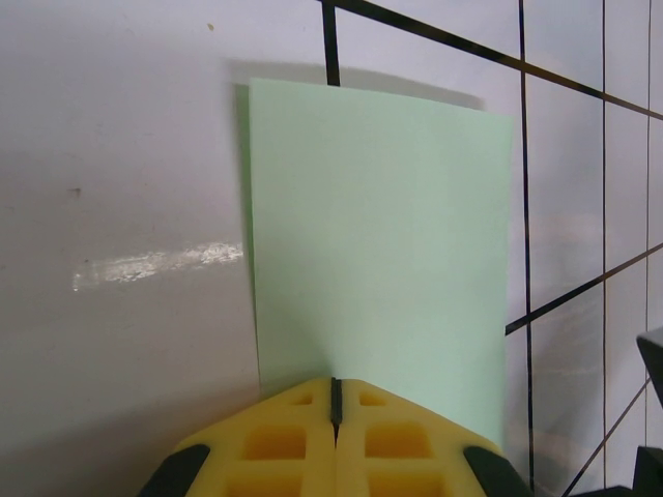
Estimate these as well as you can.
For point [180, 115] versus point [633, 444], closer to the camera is point [180, 115].
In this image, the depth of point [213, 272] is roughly 7.8 centimeters.
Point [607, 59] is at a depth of 22.3 centimeters.
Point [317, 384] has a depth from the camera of 8.7 centimeters.
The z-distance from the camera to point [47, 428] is 6.1 centimeters.
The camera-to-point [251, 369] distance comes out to 8.4 centimeters.
